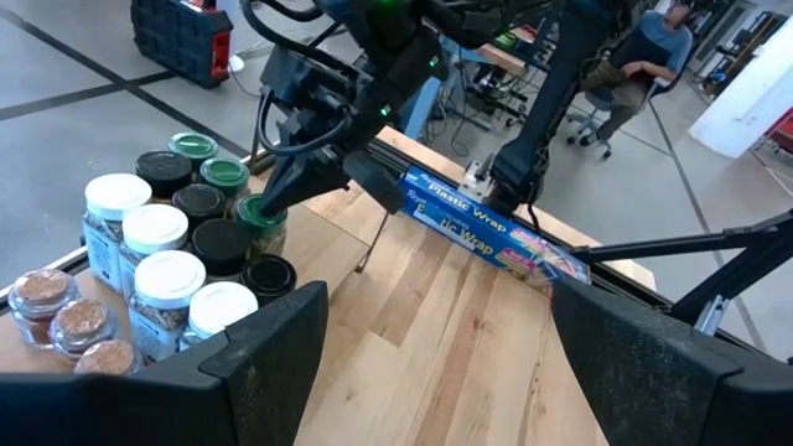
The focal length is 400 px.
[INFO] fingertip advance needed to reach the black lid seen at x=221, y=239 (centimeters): 20
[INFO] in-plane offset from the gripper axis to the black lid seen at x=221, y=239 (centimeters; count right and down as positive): -15, 6
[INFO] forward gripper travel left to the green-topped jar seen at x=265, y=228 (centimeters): 23
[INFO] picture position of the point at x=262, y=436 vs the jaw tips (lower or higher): lower
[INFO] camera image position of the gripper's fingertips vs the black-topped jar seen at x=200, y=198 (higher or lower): lower
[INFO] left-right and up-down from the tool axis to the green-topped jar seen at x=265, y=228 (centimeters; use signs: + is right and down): -13, 7
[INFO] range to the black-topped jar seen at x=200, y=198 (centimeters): 35
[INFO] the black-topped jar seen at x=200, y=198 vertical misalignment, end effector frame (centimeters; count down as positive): 4
